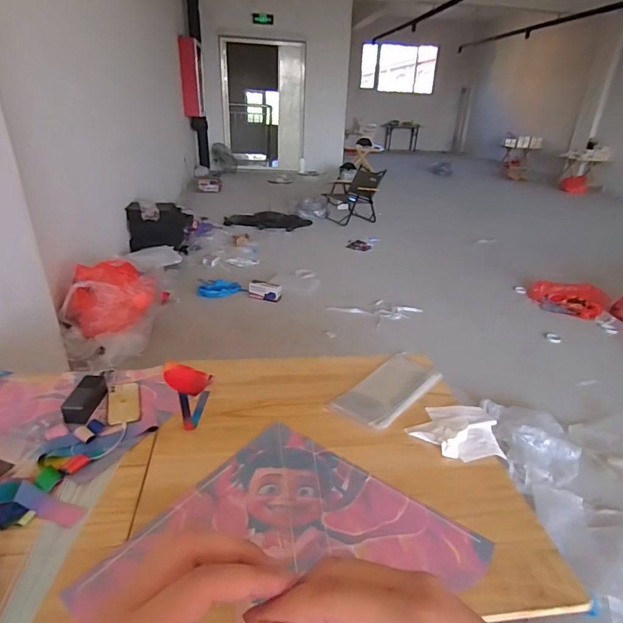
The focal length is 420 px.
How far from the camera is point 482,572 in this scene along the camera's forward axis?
71.1 cm

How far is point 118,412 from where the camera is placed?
3.320 feet

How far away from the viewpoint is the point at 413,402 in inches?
42.81

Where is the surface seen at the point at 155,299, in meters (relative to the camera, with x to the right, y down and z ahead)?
(-0.865, -0.069, 2.345)

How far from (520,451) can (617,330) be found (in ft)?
4.21

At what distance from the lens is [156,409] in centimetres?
104.8

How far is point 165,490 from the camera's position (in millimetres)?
852

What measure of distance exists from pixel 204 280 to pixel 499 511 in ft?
7.93

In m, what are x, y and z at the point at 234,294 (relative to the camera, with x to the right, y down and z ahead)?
(-0.496, -0.112, 2.726)

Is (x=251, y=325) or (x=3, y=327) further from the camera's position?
(x=251, y=325)

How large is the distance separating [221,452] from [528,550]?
621 millimetres

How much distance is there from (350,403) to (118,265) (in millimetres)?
1590

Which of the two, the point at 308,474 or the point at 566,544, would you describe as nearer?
the point at 308,474

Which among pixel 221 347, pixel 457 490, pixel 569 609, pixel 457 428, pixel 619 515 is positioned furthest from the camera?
pixel 221 347

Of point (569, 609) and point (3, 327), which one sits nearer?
point (569, 609)

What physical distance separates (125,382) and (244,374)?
31.3 cm

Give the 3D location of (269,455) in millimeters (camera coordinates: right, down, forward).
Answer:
(-93, 319, 933)

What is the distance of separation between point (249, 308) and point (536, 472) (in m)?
1.74

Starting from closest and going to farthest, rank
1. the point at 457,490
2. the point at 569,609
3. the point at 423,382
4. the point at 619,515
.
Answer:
the point at 569,609, the point at 457,490, the point at 423,382, the point at 619,515

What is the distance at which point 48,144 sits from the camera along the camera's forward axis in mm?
2179

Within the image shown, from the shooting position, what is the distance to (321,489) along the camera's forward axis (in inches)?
33.80

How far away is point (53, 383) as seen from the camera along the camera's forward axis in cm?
112.8

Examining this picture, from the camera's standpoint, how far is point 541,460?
153.0 cm
